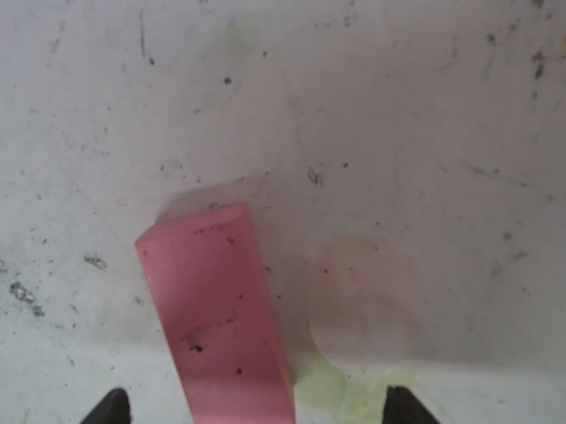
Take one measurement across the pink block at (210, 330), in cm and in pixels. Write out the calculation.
Real span ≈ 2.9 cm
Edges: (167, 341), (274, 314)
Span in the image = √((274 - 167)² + (341 - 314)²) = 110 px
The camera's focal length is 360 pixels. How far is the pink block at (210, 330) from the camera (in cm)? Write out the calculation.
Distance = focal length · real span / span in the image = 360 · 2.9 / 110 = 9.5 cm
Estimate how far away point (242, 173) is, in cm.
10.1
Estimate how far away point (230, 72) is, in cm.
9.5
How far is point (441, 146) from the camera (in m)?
0.097
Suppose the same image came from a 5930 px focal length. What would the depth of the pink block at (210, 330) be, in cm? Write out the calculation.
Distance = focal length · real span / span in the image = 5930 · 2.9 / 110 = 156.3 cm
